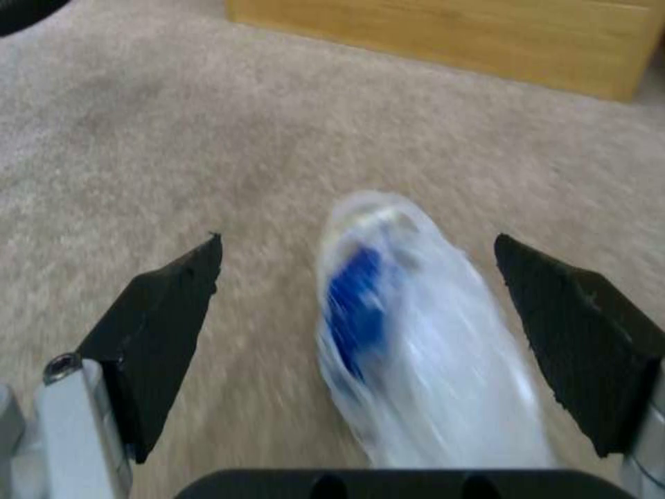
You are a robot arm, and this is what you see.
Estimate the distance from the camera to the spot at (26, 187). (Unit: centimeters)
29.2
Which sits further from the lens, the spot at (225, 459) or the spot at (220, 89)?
spot at (220, 89)
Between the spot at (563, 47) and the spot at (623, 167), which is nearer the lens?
spot at (623, 167)
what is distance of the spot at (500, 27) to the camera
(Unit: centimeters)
43.4
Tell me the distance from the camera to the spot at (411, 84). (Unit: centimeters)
42.3
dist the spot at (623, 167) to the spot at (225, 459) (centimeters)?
37.7
